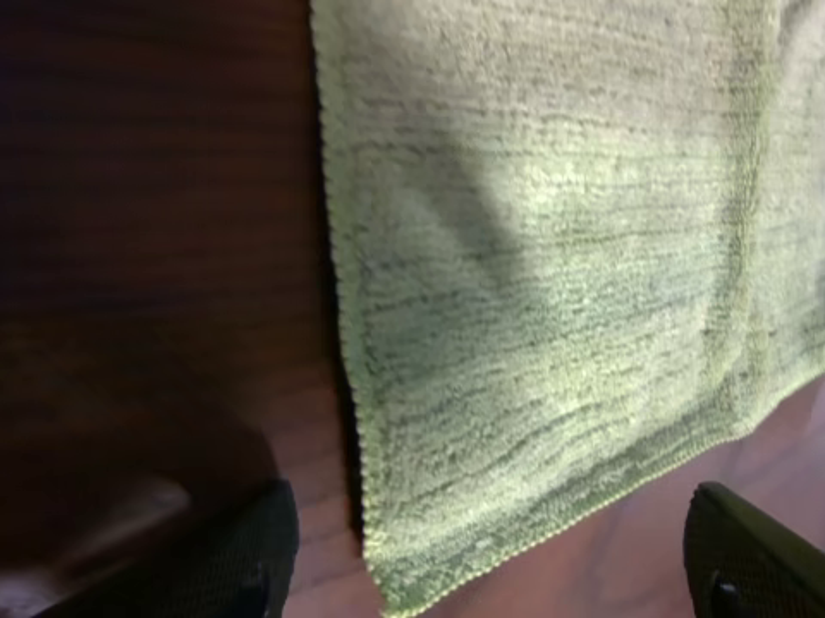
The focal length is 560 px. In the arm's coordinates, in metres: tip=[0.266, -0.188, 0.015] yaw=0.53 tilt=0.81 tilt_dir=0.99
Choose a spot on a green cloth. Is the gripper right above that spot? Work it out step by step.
Green cloth: pixel (593, 153)
Where the gripper would land: (401, 466)
Offset right in the picture ≈ 0.060 m
Offset up in the picture ≈ 0.068 m
Picture right, in the arm's axes = (cos(yaw), sin(yaw)) = (cos(0.53), sin(0.53)) = (0.863, 0.506)
Picture up, in the arm's axes = (-sin(yaw), cos(yaw)) = (-0.506, 0.863)
Move = offset right × picture right + offset up × picture up = 0.060 × (0.863, 0.506) + 0.068 × (-0.506, 0.863) = (0.017, 0.089) m
New position = tip + move = (0.266, -0.188) + (0.017, 0.089) = (0.283, -0.099) m
Length of the move = √(0.017² + 0.089²) = 0.091 m
Lined up (within 0.02 m)? 0.091 ≥ 0.02, so no
